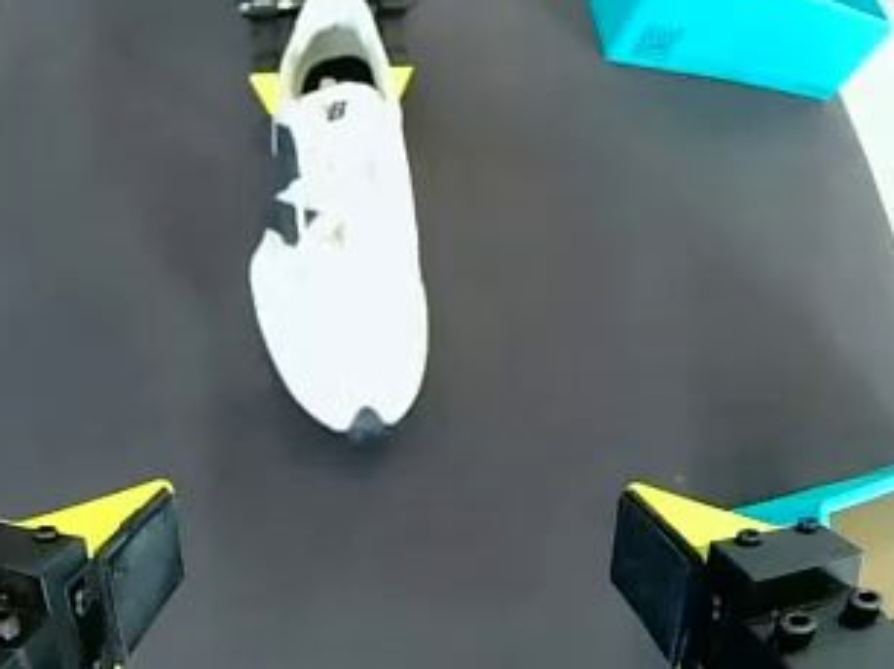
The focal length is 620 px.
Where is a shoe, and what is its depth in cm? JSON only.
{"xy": [337, 284], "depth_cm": 35.3}
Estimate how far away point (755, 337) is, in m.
0.446
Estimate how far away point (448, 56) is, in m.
0.518
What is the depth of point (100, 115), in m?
0.463
